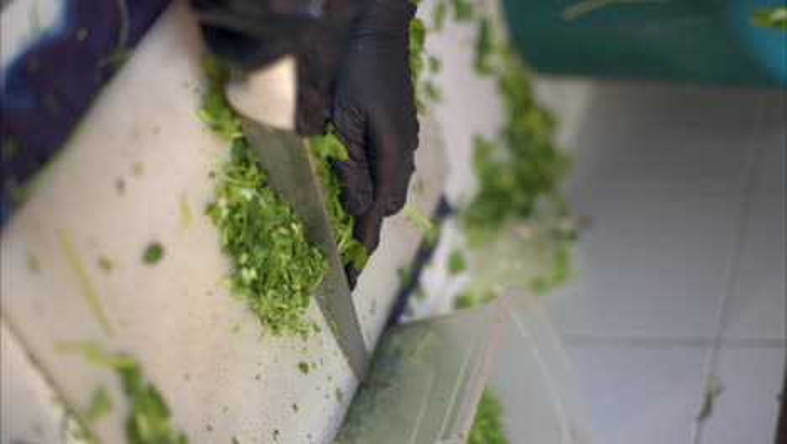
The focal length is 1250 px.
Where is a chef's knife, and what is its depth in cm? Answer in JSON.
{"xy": [298, 189], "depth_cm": 82.2}
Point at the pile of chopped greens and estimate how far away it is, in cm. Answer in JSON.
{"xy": [258, 227], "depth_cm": 82.5}
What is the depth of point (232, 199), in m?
0.809
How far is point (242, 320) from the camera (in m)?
0.836
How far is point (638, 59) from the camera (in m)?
1.225
